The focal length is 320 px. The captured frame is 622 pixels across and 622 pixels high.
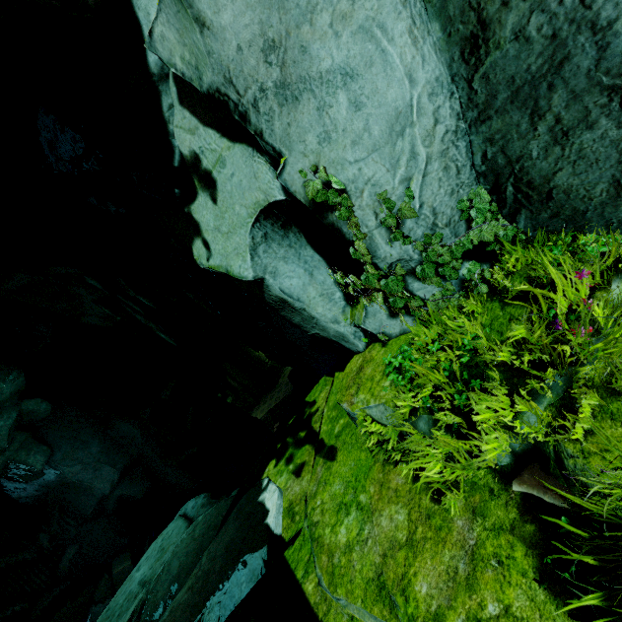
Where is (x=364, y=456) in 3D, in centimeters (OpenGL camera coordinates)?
(74, -201, -435)

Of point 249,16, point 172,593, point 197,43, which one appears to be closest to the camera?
point 249,16

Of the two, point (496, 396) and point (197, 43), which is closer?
point (496, 396)

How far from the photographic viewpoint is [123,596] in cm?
940

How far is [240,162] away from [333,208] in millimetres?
1297

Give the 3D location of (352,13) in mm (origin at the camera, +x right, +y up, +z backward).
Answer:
(321, 2295, -2416)

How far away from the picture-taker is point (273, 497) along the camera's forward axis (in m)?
5.94

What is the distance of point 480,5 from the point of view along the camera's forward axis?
2.16m

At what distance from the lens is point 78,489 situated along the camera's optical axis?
1646 centimetres

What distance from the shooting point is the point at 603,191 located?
241cm

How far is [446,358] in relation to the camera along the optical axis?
3.01 metres

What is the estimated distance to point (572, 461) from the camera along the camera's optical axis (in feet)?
7.04

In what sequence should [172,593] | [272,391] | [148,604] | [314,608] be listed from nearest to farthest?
[314,608]
[172,593]
[148,604]
[272,391]

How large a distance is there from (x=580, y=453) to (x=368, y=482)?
2327mm

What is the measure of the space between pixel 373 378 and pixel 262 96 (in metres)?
3.22

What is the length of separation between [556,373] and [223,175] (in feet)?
12.7

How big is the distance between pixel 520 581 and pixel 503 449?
802 mm

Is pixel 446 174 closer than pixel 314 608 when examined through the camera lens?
Yes

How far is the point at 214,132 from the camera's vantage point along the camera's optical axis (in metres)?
3.71

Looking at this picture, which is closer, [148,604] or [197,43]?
[197,43]

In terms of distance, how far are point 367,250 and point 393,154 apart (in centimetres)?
93

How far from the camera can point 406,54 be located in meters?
2.49

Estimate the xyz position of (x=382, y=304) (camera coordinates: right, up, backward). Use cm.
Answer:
(84, 8, -366)
